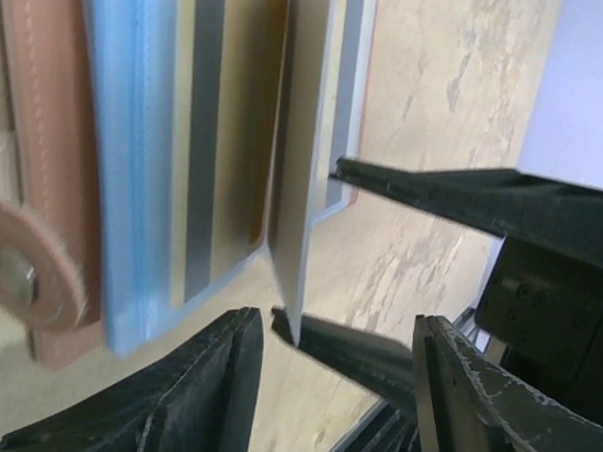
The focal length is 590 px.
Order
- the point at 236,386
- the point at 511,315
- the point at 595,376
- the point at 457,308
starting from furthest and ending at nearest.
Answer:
the point at 457,308 > the point at 511,315 > the point at 595,376 > the point at 236,386

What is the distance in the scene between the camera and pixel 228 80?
0.163m

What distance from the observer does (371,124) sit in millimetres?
287

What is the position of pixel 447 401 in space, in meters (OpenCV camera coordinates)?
(0.025, 0.030, 0.099)

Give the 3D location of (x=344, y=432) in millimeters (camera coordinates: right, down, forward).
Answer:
(31, 145, 410)

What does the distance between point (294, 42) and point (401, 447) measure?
42.6 cm

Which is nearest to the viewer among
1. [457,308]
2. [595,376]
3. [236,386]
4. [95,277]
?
[236,386]

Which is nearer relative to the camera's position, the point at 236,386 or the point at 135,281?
the point at 236,386

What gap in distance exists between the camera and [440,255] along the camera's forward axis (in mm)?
499

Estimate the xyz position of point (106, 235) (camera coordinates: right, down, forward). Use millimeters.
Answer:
(-46, 2, 144)

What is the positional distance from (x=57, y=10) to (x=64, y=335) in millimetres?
80

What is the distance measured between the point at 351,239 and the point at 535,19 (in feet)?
1.248

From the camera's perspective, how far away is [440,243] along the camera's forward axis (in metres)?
0.487

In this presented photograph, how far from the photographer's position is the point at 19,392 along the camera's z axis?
153 millimetres

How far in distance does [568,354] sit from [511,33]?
37.4 cm

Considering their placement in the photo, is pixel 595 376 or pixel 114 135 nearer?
pixel 114 135

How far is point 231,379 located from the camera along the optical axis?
0.120 m

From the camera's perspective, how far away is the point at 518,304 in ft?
0.661

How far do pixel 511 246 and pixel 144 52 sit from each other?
0.141m

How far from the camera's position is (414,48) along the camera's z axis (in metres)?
0.306

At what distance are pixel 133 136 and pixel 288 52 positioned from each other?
0.062 m

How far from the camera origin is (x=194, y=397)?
3.73 inches
